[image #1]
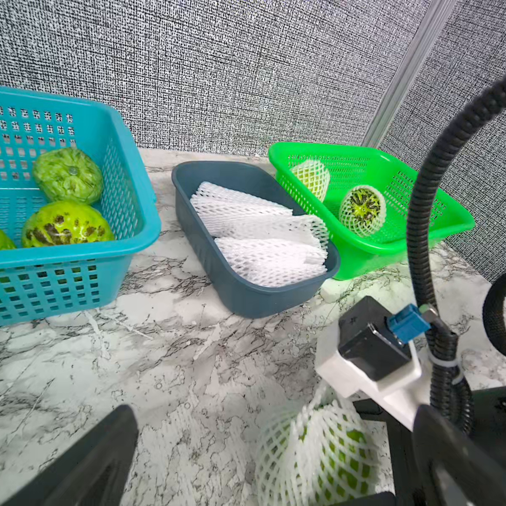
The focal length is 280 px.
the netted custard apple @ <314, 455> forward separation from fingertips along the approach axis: 46 mm
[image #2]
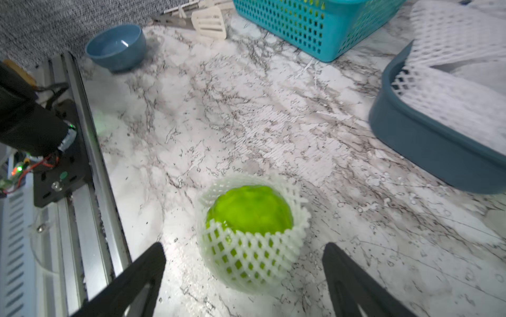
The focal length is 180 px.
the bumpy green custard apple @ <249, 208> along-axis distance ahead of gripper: 40 mm
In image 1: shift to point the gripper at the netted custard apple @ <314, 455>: Right: 30 mm, down: 100 mm
